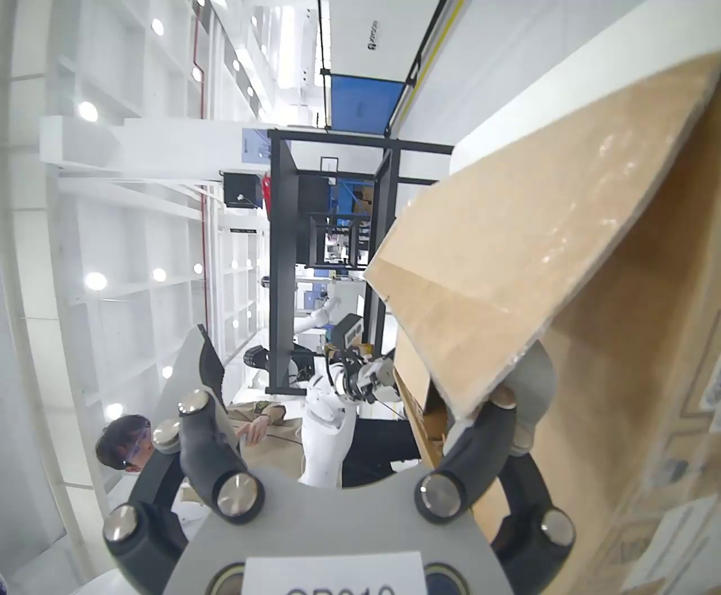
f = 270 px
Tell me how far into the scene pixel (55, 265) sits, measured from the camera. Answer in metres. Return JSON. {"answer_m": 3.07}
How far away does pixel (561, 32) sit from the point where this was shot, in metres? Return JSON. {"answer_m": 0.98}
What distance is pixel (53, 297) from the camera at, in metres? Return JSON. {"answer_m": 3.06}
